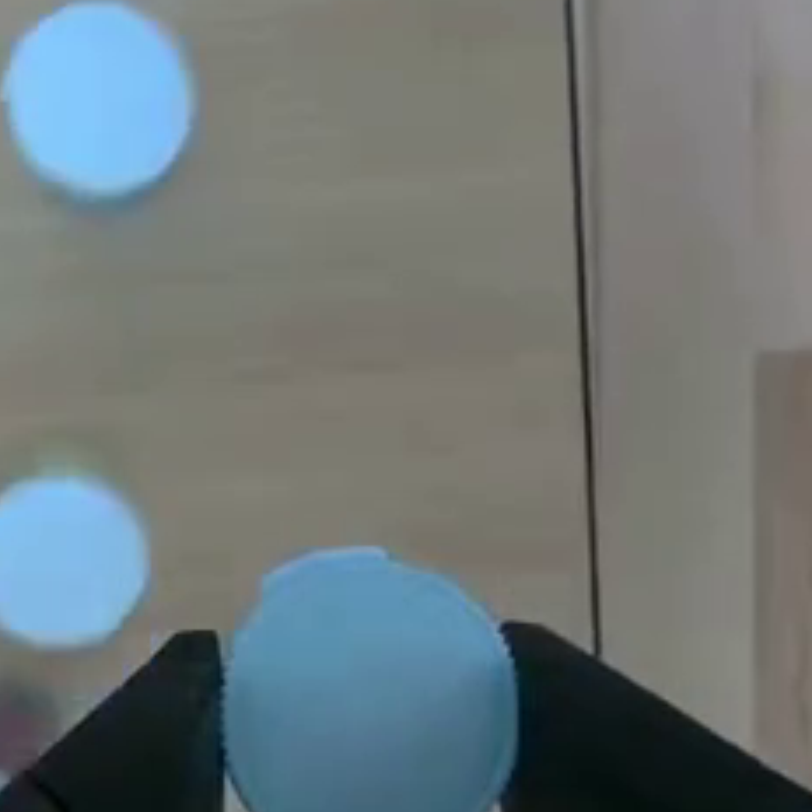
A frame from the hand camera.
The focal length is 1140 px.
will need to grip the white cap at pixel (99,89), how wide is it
approx. 1.0 in
